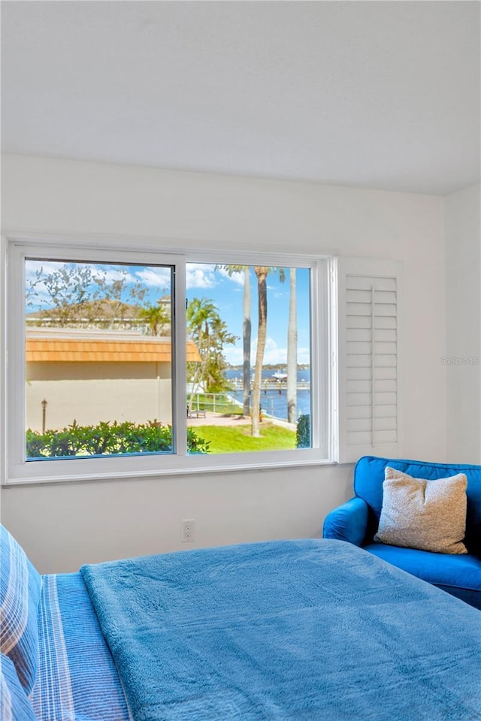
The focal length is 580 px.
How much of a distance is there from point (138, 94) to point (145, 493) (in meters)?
2.08

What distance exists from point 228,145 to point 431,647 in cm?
243

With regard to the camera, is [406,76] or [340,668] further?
[406,76]

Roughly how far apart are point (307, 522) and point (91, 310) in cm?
185

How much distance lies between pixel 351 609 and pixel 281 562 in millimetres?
469

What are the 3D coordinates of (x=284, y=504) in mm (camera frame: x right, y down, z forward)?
(272, 890, 3580)

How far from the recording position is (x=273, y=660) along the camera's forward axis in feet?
4.82

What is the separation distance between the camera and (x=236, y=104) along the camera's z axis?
252 cm

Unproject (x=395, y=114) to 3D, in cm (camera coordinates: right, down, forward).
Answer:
(71, -113, 265)

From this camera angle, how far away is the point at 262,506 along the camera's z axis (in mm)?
3531

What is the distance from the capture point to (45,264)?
3.27 meters

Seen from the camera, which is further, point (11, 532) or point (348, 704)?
point (11, 532)

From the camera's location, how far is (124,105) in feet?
8.22

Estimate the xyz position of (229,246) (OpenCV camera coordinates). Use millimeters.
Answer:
(-65, -682, 3469)

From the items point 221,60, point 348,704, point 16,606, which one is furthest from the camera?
point 221,60

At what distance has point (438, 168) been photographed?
11.1 feet

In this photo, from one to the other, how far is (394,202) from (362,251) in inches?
16.8

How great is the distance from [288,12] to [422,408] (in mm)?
2740

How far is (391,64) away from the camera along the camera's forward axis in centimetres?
220

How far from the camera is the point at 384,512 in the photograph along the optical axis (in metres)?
3.17

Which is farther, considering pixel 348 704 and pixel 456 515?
pixel 456 515

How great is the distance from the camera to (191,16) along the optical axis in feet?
6.17

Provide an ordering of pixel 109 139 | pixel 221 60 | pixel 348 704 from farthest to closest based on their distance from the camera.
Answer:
pixel 109 139 > pixel 221 60 > pixel 348 704
